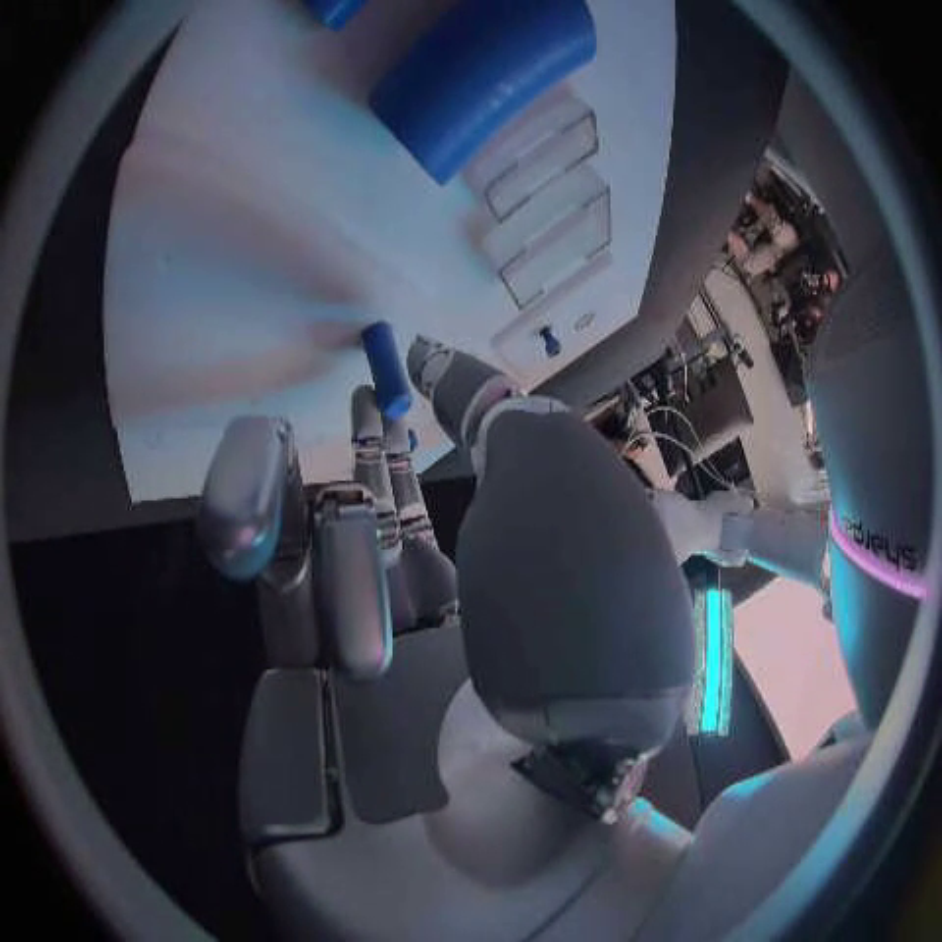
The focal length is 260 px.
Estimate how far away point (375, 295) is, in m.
0.117
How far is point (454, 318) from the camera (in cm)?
16.1
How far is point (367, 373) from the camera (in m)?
0.165
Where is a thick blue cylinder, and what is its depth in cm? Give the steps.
Position in the image: (393, 397)
Edges: (375, 322), (398, 416)
Span in the image = √((398 − 375)² + (416 − 322)²) = 97 px
Actual span ≈ 4.3 cm
Distance from the camera = focal length × actual span ÷ span in the image = 260 × 4.3 ÷ 97 = 11.5 cm
